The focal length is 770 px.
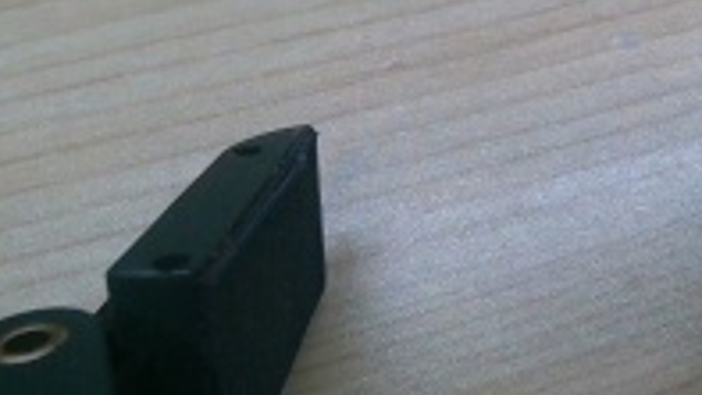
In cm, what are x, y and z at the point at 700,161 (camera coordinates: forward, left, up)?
(10.8, -5.2, 0.5)

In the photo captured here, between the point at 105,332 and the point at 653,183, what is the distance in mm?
76

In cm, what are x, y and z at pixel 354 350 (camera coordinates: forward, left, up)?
(10.4, -0.1, -2.0)

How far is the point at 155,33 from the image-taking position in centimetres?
13.1

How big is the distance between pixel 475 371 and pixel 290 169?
3.7 centimetres

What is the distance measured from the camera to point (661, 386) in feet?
0.314

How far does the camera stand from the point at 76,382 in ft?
0.204

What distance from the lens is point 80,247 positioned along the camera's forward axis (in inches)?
4.55

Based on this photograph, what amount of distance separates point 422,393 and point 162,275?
0.149ft

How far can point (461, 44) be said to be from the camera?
0.401ft

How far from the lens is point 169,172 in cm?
11.9

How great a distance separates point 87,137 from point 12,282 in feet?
0.076

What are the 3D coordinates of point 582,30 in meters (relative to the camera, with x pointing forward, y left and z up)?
(0.120, -0.038, 0.027)

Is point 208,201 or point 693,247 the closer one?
point 208,201

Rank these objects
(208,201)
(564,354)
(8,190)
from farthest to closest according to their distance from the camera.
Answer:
(8,190) > (564,354) > (208,201)

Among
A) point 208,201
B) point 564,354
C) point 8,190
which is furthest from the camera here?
point 8,190

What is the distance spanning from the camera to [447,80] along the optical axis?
0.120m

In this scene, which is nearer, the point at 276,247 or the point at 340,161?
the point at 276,247

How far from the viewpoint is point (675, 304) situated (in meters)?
0.100

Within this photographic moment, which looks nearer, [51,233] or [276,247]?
[276,247]

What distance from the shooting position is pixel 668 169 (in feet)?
0.354

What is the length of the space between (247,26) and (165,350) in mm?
73
